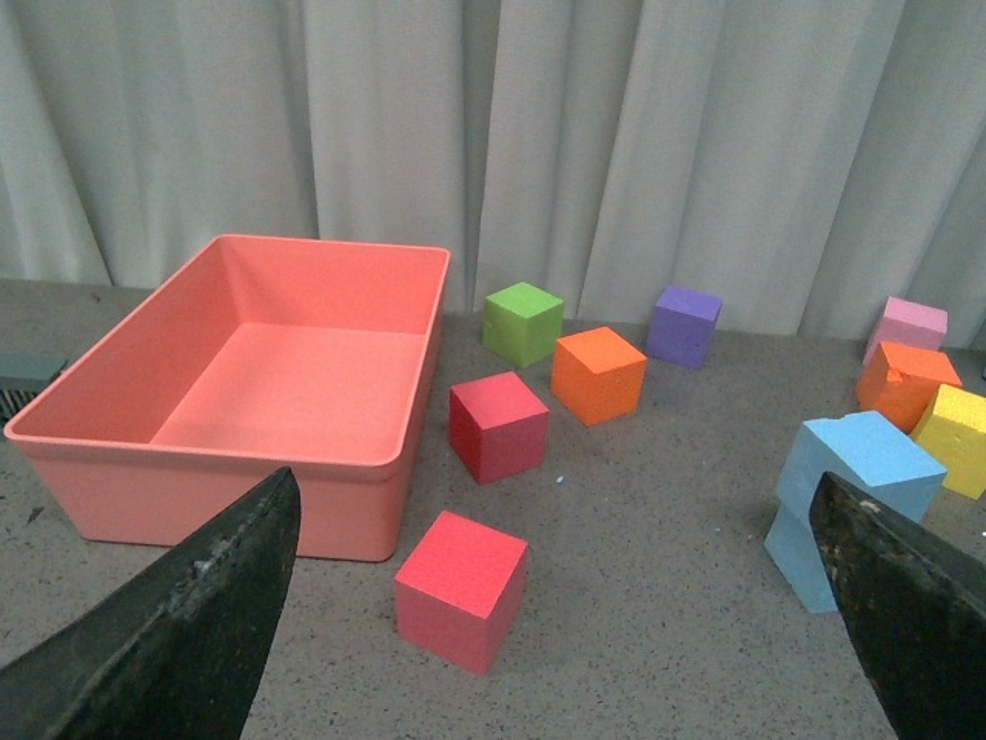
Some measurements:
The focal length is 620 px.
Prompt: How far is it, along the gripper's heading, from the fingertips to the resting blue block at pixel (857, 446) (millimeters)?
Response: 218 mm

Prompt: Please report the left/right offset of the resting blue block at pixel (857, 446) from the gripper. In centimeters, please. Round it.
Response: right 21 cm

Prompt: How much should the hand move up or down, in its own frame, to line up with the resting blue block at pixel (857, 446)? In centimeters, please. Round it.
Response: down 15 cm

